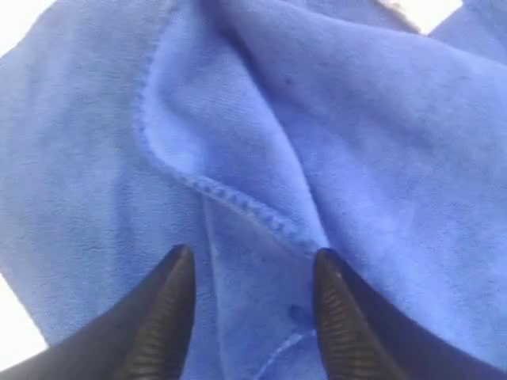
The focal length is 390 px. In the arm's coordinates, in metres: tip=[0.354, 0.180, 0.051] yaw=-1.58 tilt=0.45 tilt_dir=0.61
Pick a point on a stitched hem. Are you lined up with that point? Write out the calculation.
Stitched hem: pixel (238, 201)
Going straight down, the gripper lands at: (269, 259)
Error right in the picture: about -0.011 m
Error up in the picture: about 0.021 m
Picture right, in the arm's axes = (cos(yaw), sin(yaw)) = (cos(-1.58), sin(-1.58)) = (-0.009, -1.000)
Picture up, in the arm's axes = (-sin(yaw), cos(yaw)) = (1.000, -0.009)
Move = error right * picture right + error up * picture up = -0.011 * (-0.009, -1.000) + 0.021 * (1.000, -0.009) = (0.021, 0.011) m
Goal = tip + move = (0.354, 0.180) + (0.021, 0.011) = (0.375, 0.191) m
Length of the move = sqrt(0.021^2 + 0.011^2) = 0.024 m
Lined up (within 0.02 m)? 0.024 >= 0.02, so no
